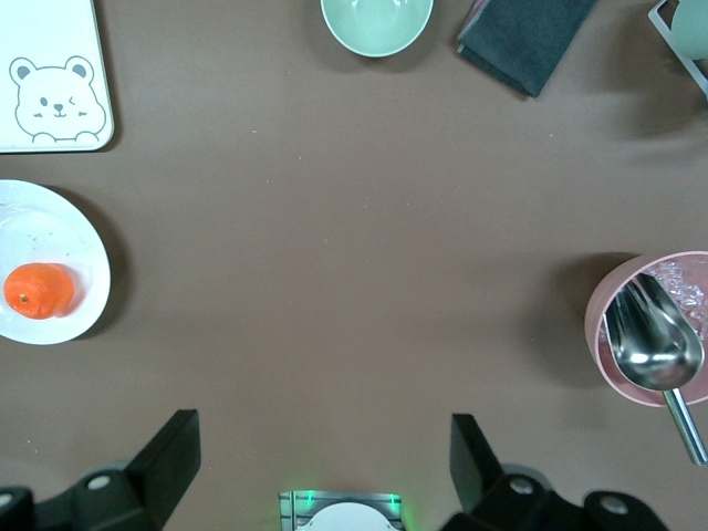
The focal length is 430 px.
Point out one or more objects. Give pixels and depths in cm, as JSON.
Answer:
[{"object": "plate", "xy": [66, 228], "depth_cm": 57.1}]

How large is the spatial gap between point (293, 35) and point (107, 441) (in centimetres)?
66.0

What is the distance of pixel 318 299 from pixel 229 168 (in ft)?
0.691

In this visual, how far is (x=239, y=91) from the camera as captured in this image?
20.91 inches

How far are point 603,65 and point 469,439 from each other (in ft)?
1.814

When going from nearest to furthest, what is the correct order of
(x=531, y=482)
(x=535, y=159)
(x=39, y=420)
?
(x=531, y=482) → (x=535, y=159) → (x=39, y=420)

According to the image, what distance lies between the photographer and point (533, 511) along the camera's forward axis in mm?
95

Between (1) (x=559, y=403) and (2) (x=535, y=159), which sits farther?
(1) (x=559, y=403)

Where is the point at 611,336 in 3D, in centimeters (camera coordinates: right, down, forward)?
(32.9, 9.0, 55.1)

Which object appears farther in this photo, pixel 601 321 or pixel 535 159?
pixel 535 159

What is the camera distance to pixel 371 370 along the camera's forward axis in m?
0.627

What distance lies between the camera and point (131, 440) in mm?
671

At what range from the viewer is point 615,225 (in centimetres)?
56.2

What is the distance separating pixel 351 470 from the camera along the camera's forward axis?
67.5 centimetres

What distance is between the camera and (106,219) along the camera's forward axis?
0.579m

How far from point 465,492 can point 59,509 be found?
107 millimetres

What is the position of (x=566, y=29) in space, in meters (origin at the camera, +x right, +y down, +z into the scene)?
(0.243, -0.276, 0.491)

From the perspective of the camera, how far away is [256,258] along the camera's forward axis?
58.8 cm
